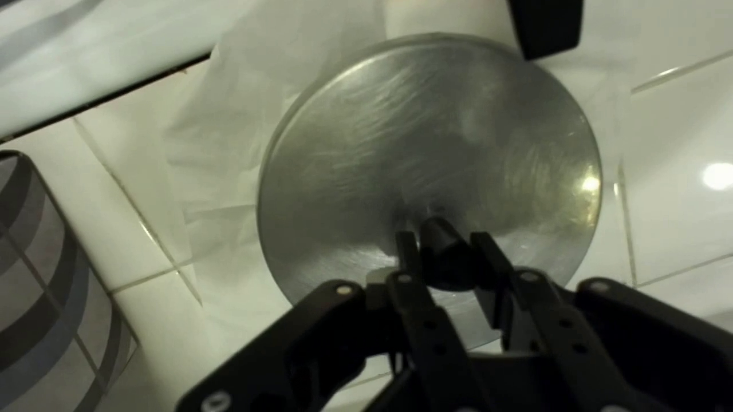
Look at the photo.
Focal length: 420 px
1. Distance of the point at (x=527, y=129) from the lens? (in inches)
Roughly 6.6 inches.
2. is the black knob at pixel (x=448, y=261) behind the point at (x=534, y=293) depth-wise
Yep
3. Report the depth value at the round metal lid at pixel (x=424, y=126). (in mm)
Estimated at 164 millimetres.
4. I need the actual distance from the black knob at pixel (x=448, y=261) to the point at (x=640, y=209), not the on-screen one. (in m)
That's roughly 0.131 metres.
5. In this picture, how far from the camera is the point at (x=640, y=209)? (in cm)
About 21.7 centimetres.
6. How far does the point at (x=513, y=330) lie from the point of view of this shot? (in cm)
Close to 12.1 centimetres.
